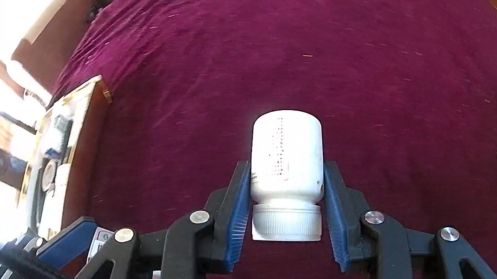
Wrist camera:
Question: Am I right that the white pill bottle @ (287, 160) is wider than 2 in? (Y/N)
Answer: N

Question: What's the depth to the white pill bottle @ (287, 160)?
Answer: That's 0.098 m.

